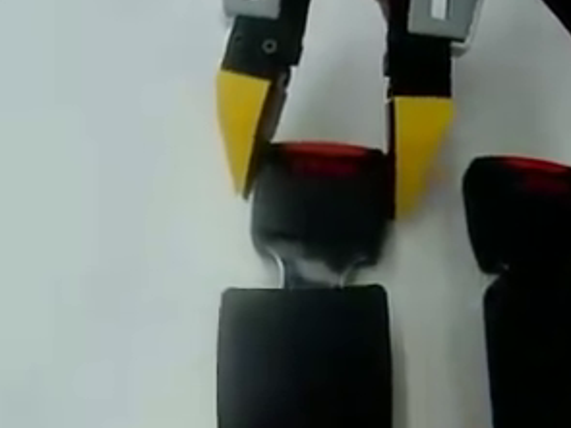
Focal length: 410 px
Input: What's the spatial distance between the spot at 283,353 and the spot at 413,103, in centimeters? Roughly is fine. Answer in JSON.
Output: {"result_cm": 10}
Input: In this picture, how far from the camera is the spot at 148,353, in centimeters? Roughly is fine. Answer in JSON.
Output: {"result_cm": 15}
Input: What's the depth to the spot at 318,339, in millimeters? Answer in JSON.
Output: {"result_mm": 105}
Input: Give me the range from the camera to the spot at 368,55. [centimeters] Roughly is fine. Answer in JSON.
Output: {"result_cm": 24}
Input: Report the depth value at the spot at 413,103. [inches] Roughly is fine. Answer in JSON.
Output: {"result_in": 5}
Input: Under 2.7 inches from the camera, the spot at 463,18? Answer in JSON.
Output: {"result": false}
